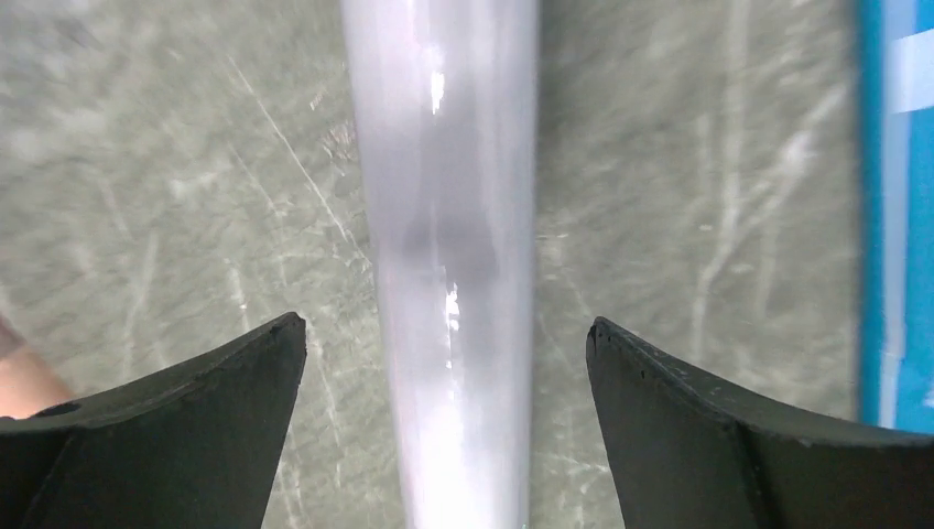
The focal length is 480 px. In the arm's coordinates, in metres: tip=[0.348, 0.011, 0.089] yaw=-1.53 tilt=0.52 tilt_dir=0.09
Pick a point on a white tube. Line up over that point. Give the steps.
White tube: pixel (442, 54)
Going straight down, the gripper lands at: (452, 287)
Offset right in the picture: about -0.003 m
Offset up in the picture: about 0.078 m
Picture right, in the arm's axes = (cos(yaw), sin(yaw)) = (cos(-1.53), sin(-1.53)) = (0.041, -0.999)
Picture up, in the arm's axes = (-sin(yaw), cos(yaw)) = (0.999, 0.041)
Move = offset right * picture right + offset up * picture up = -0.003 * (0.041, -0.999) + 0.078 * (0.999, 0.041) = (0.078, 0.006) m
New position = tip + move = (0.348, 0.011) + (0.078, 0.006) = (0.426, 0.017) m
Length of the move = sqrt(0.078^2 + 0.006^2) = 0.078 m
Lined up before moving (within 0.02 m)? 0.078 >= 0.02, so no
